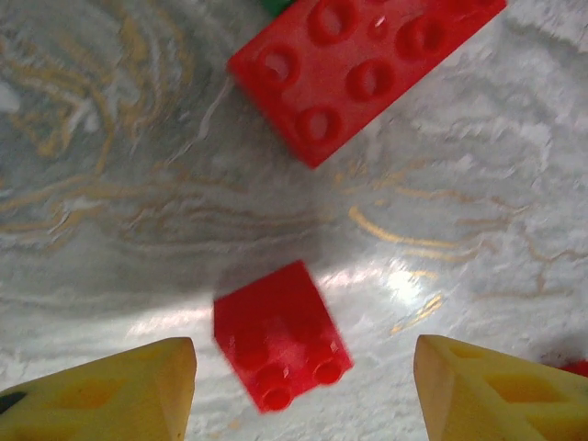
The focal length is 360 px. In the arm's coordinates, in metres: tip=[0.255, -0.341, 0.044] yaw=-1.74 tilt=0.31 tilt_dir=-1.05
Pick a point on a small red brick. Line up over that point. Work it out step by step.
Small red brick: at (280, 340)
Going straight down, the gripper lands at: (296, 339)
Offset right in the picture: about -0.005 m
Offset up in the picture: about 0.000 m
Picture right, in the arm's axes = (cos(yaw), sin(yaw)) = (cos(-1.74), sin(-1.74)) = (-0.168, -0.986)
Picture up, in the arm's axes = (-sin(yaw), cos(yaw)) = (0.986, -0.168)
Move = offset right * picture right + offset up * picture up = -0.005 * (-0.168, -0.986) + 0.000 * (0.986, -0.168) = (0.001, 0.005) m
Goal = tip + move = (0.255, -0.341) + (0.001, 0.005) = (0.256, -0.336) m
Distance to move = sqrt(0.001^2 + 0.005^2) = 0.005 m
Already lined up (within 0.02 m)? 0.005 < 0.02, so yes
